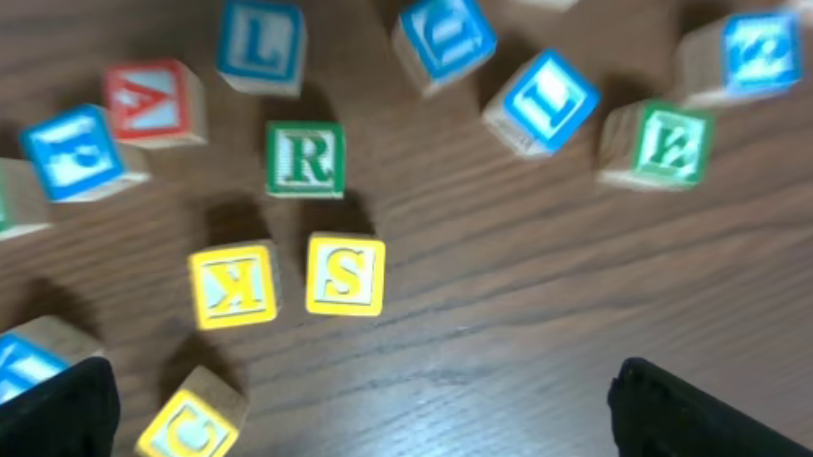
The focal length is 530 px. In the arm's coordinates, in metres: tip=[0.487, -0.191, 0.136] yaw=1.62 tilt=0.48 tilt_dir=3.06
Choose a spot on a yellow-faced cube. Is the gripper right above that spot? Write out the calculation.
Yellow-faced cube: at (347, 256)
Spot straight below the gripper: (337, 293)
Gap right in the image ≈ 0.004 m
Gap up in the image ≈ 0.015 m
Image right, in the arm's axes = (cos(yaw), sin(yaw)) = (cos(1.62), sin(1.62)) = (-0.049, 0.999)
Image up, in the arm's axes = (-sin(yaw), cos(yaw)) = (-0.999, -0.049)
Move = gap right * image right + gap up * image up = 0.004 * (-0.049, 0.999) + 0.015 * (-0.999, -0.049) = (-0.015, 0.003) m
Goal = tip + move = (0.487, -0.191) + (-0.015, 0.003) = (0.472, -0.188) m
Distance to move = sqrt((-0.015)^2 + 0.003^2) = 0.015 m
Lined up (within 0.02 m)? 0.015 < 0.02, so yes
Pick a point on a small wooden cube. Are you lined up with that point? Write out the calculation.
Small wooden cube: at (191, 435)
Spot straight below the gripper: (337, 293)
Gap right in the image ≈ -0.057 m
Gap up in the image ≈ -0.055 m
Image right, in the arm's axes = (cos(yaw), sin(yaw)) = (cos(1.62), sin(1.62)) = (-0.049, 0.999)
Image up, in the arm's axes = (-sin(yaw), cos(yaw)) = (-0.999, -0.049)
Move = gap right * image right + gap up * image up = -0.057 * (-0.049, 0.999) + (-0.055) * (-0.999, -0.049) = (0.058, -0.054) m
Goal = tip + move = (0.487, -0.191) + (0.058, -0.054) = (0.545, -0.245) m
Distance to move = sqrt(0.058^2 + (-0.054)^2) = 0.079 m
Lined up (within 0.02 m)? 0.079 >= 0.02, so no
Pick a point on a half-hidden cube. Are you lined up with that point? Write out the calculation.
Half-hidden cube: at (444, 39)
Spot straight below the gripper: (337, 293)
Gap right in the image ≈ 0.041 m
Gap up in the image ≈ 0.102 m
Image right, in the arm's axes = (cos(yaw), sin(yaw)) = (cos(1.62), sin(1.62)) = (-0.049, 0.999)
Image up, in the arm's axes = (-sin(yaw), cos(yaw)) = (-0.999, -0.049)
Move = gap right * image right + gap up * image up = 0.041 * (-0.049, 0.999) + 0.102 * (-0.999, -0.049) = (-0.104, 0.036) m
Goal = tip + move = (0.487, -0.191) + (-0.104, 0.036) = (0.383, -0.155) m
Distance to move = sqrt((-0.104)^2 + 0.036^2) = 0.110 m
Lined up (within 0.02 m)? 0.110 >= 0.02, so no
